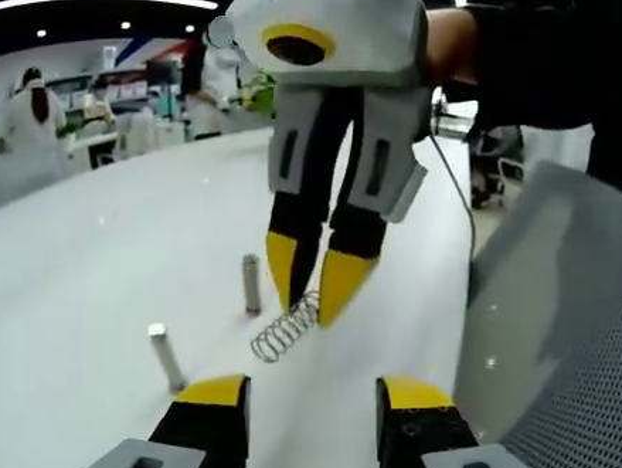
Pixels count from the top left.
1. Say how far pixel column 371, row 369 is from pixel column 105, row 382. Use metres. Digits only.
0.212
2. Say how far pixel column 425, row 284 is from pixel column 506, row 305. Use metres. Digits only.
0.094
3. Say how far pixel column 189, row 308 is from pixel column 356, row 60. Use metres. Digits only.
0.256
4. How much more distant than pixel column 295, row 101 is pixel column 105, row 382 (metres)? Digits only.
0.025
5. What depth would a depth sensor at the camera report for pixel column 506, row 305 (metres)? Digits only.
0.248
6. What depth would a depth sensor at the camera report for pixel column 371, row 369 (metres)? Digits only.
0.209
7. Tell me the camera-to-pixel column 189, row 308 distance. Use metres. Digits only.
0.269
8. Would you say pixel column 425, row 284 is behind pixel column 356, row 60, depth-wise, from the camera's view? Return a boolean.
true
